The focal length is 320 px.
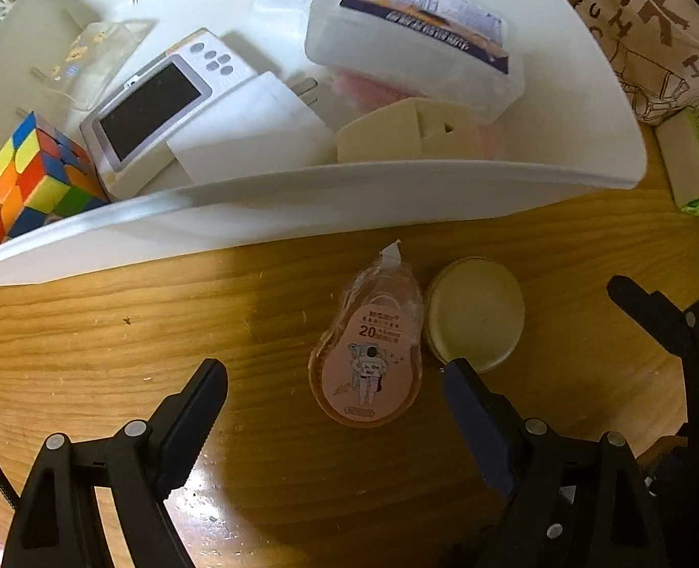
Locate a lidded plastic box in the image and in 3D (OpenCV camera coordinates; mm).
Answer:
[412,33], at (24, -87, 82)

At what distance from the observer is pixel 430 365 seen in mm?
138

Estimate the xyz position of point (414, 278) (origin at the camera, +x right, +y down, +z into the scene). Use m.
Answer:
(0.028, -0.002, 0.134)

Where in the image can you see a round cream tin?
(476, 312)

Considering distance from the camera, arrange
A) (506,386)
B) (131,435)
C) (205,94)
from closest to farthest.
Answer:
(131,435)
(205,94)
(506,386)

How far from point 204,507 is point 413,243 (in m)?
0.17

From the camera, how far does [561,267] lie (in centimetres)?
15.0

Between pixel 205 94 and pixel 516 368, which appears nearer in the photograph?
pixel 205 94

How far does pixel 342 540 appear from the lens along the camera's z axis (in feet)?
0.42

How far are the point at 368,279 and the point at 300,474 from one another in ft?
0.32

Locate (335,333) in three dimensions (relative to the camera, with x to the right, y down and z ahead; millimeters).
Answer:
(-5, 19, 122)

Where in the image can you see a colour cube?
[31, 176]

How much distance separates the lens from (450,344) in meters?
0.12

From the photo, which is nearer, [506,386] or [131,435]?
[131,435]

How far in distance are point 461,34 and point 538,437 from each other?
13.5 centimetres

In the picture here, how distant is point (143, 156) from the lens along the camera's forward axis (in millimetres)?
105

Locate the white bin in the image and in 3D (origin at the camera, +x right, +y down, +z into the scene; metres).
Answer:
(587,176), at (0.067, -0.029, 0.066)

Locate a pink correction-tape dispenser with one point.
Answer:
(368, 351)

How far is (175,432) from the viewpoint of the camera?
6.8 centimetres

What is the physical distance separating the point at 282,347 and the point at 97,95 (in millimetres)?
197

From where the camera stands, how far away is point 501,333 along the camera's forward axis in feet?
0.42

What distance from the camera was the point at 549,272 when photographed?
5.84 inches

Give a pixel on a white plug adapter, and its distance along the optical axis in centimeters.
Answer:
[249, 133], 10.5 centimeters
